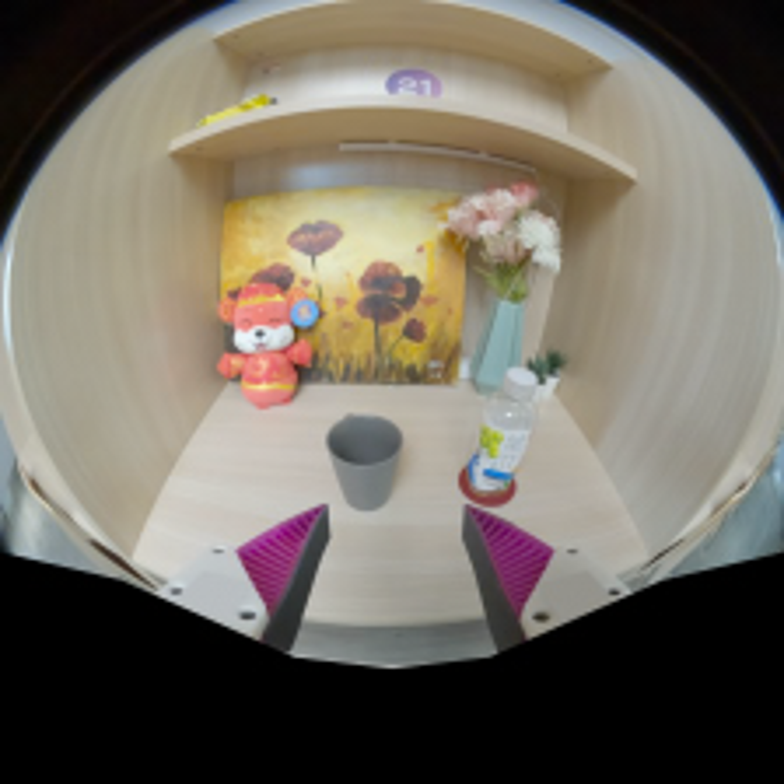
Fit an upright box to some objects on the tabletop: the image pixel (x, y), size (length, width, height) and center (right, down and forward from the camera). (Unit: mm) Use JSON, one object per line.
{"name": "gray cup", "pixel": [362, 449], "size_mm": [88, 88, 107], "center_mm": [-38, 96, 375]}

